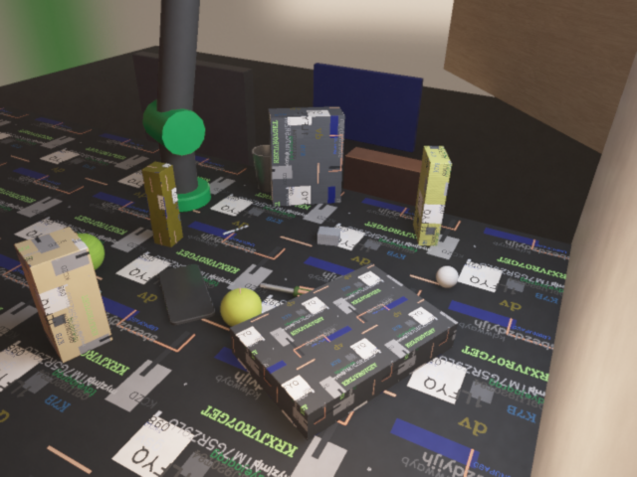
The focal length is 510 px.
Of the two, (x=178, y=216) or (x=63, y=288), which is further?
(x=178, y=216)

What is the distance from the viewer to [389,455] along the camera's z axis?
655mm

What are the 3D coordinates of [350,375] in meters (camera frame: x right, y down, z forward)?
(0.044, 0.186, 0.698)

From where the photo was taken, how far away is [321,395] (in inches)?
26.30

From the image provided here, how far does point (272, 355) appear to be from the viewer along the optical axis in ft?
2.383

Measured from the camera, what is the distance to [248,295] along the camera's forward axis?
82.6 cm

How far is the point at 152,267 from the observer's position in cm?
98.9

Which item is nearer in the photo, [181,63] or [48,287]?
[48,287]

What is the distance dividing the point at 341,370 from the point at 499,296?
38.2 centimetres

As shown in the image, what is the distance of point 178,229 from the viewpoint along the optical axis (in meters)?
1.060

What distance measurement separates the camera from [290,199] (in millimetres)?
1200

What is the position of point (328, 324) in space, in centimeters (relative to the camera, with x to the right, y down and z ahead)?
(1.6, 13.2, 78.3)

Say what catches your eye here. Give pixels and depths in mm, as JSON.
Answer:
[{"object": "box", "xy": [431, 195], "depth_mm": 1009}, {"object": "block", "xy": [328, 236], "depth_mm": 1056}]

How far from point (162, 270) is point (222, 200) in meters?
0.307

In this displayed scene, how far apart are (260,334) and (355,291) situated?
182 mm

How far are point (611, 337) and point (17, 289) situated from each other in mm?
934

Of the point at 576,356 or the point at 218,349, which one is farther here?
the point at 218,349

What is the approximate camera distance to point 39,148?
146.7 cm
